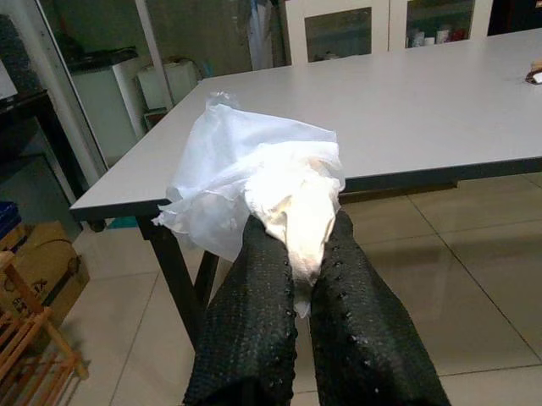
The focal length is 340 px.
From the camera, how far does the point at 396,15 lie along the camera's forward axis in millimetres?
1151

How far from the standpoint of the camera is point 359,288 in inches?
2.49

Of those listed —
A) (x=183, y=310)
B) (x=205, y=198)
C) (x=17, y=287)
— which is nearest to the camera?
(x=205, y=198)

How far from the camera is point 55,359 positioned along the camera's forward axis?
39.47 inches

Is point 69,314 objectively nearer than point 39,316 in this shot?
No

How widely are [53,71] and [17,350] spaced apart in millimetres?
1162

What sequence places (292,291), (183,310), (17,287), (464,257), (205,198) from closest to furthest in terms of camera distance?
(292,291), (205,198), (183,310), (17,287), (464,257)

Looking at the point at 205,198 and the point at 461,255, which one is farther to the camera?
the point at 461,255

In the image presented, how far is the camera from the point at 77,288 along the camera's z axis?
1.227m

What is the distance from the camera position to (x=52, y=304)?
110.2 cm

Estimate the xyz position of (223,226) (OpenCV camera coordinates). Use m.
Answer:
(-0.014, 0.009, 0.102)

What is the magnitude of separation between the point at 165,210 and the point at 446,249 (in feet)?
4.013

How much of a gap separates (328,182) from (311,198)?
0.011m

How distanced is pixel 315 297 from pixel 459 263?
1.183 m

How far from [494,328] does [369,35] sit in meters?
0.990

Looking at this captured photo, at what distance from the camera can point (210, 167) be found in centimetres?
10.9

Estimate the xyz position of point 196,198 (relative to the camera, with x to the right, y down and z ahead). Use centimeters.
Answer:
(-2.2, 0.0, 10.4)

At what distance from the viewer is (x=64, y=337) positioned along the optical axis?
3.591 ft

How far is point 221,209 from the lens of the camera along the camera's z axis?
0.100m

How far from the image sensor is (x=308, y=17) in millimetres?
1139

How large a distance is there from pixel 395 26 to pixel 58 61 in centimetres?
138.4

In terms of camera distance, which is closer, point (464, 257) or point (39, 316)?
point (39, 316)

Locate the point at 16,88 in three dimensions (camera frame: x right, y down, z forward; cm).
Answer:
(-89.0, -38.5, 119.8)
